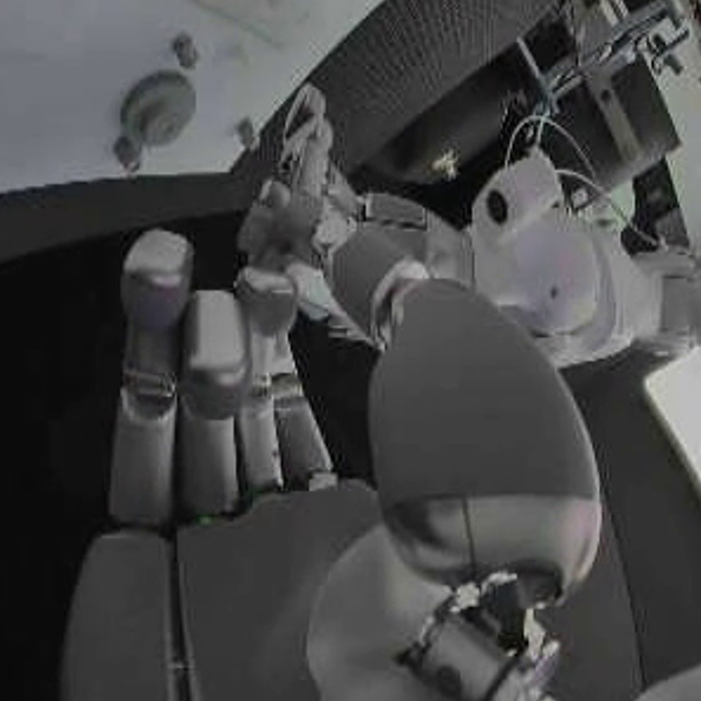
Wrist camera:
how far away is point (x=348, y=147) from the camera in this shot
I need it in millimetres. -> The distance between the lens and point (x=348, y=147) is 530 mm.
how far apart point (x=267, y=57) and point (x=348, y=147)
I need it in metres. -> The distance of point (x=267, y=57) from point (x=348, y=147) is about 0.337 m.
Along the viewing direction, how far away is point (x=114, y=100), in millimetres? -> The distance between the lens and point (x=114, y=100) is 150 mm.
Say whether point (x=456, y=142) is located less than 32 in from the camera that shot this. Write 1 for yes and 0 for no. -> 0
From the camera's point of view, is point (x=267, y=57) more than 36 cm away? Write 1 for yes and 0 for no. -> 0
